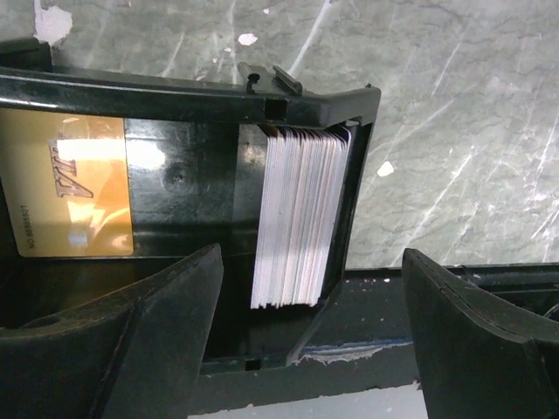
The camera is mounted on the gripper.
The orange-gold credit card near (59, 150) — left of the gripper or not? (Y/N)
Y
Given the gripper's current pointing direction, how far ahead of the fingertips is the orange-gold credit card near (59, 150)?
5.2 cm
